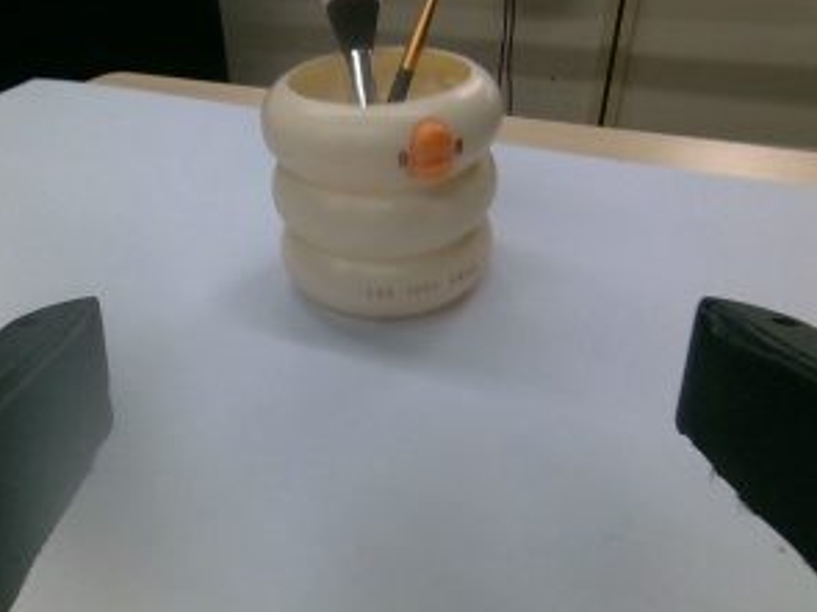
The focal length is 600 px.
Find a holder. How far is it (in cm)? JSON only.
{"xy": [383, 181], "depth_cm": 23.2}
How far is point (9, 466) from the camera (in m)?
0.065
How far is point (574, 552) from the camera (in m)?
0.183
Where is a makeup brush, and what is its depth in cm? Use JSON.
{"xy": [355, 31], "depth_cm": 27.2}
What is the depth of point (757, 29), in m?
1.232
